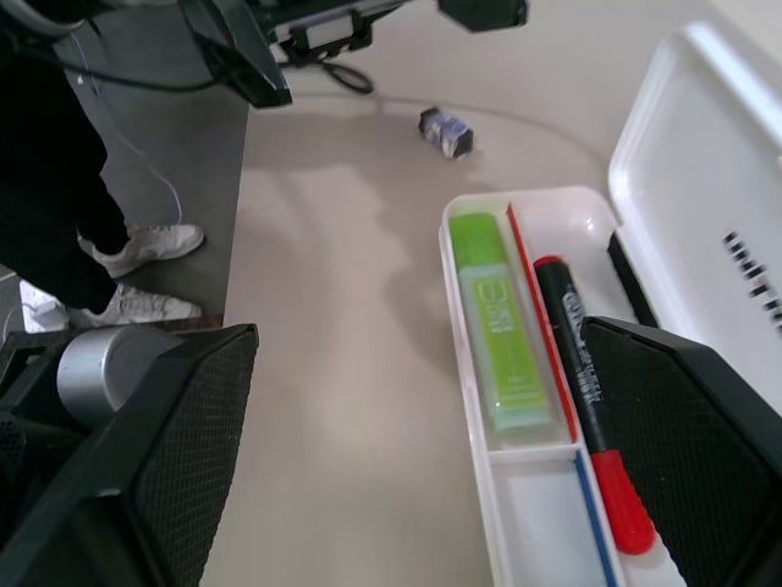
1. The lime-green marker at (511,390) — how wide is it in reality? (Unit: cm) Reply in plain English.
Maybe 2.4 centimeters.
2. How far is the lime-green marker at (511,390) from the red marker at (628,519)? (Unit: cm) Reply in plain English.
That's roughly 5.9 centimeters.
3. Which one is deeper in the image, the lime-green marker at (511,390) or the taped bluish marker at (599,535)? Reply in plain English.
The lime-green marker is further away.
